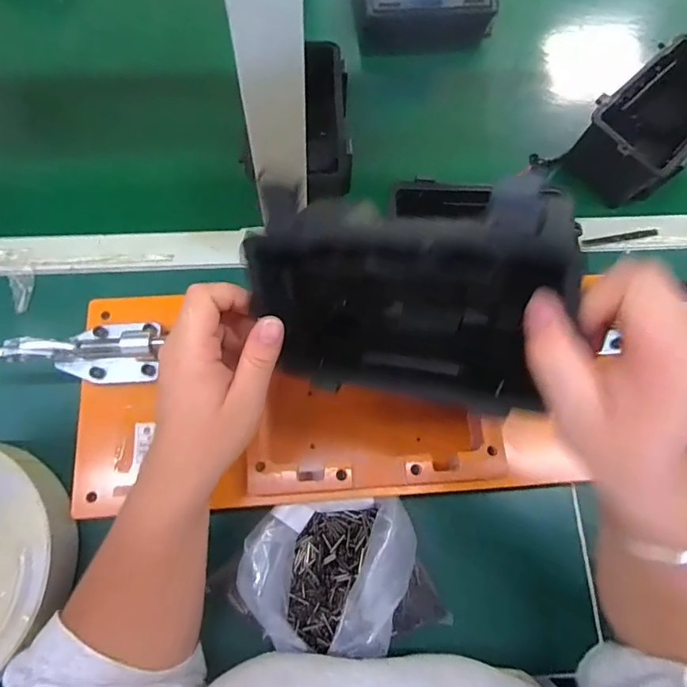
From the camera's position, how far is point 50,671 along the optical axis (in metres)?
0.318

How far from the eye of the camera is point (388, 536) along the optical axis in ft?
1.310

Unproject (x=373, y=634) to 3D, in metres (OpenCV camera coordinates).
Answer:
(0.024, 0.228, 0.385)

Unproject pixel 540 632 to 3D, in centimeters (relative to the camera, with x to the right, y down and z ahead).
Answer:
(16.7, 24.4, 41.5)

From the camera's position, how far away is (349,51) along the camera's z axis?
2.126ft

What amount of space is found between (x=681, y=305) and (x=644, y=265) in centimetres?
2.1

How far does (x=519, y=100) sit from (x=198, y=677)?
693 millimetres

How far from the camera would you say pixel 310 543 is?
0.424 metres

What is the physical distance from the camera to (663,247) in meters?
0.535

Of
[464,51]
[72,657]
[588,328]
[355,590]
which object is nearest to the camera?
[588,328]

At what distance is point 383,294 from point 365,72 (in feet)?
1.448

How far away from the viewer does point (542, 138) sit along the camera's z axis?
0.578 metres

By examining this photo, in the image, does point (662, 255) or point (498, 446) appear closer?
point (498, 446)

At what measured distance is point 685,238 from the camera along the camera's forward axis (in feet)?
1.784

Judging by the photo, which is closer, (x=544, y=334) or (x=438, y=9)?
(x=544, y=334)

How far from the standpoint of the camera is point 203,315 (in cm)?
28.5

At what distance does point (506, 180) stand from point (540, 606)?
1.409 ft

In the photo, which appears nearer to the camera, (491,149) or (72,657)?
(72,657)

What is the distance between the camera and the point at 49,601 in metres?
0.392

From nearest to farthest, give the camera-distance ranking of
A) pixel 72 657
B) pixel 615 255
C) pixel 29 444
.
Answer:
pixel 72 657 → pixel 29 444 → pixel 615 255

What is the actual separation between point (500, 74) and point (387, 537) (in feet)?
1.902

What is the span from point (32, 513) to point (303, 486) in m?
0.223

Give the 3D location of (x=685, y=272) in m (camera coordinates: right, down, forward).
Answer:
(0.372, -0.077, 0.533)
